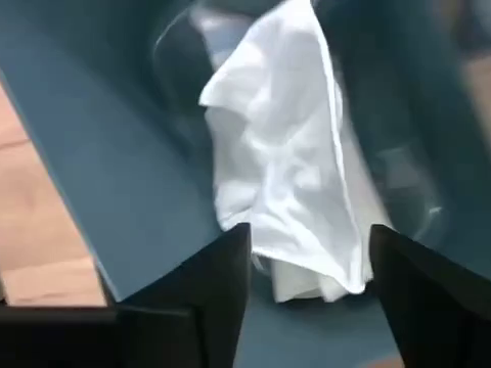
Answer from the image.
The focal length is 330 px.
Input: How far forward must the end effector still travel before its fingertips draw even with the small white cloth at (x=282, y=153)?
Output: Around 9.4 cm to go.
